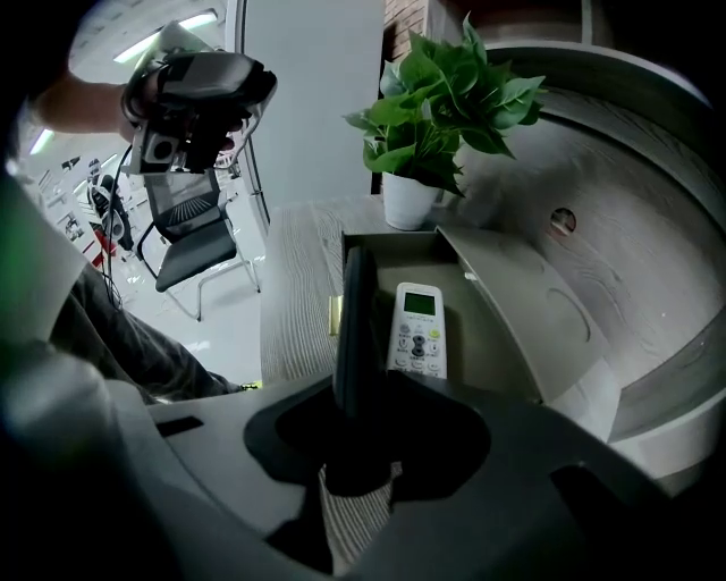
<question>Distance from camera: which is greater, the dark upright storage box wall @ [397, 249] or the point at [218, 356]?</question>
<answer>the point at [218, 356]</answer>
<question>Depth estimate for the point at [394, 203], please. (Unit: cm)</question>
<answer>28.0 centimetres</answer>
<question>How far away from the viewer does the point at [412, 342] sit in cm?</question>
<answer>13.6 centimetres</answer>
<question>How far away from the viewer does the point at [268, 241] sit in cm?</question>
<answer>27.5 centimetres</answer>
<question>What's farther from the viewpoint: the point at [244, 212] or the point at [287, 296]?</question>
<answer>the point at [244, 212]</answer>
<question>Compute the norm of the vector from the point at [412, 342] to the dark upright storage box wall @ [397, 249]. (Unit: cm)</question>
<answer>14.6 centimetres</answer>
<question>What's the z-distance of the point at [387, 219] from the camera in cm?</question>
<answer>32.3 centimetres</answer>
